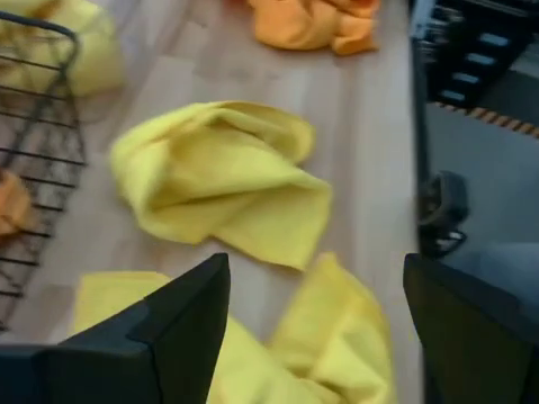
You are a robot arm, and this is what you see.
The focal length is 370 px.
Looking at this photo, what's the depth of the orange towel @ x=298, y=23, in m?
~0.456 metres

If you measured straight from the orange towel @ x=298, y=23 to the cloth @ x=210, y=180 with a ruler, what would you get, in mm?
~266 millimetres

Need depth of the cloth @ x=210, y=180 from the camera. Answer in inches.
~12.3 inches

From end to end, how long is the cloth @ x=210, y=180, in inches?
~8.0 inches

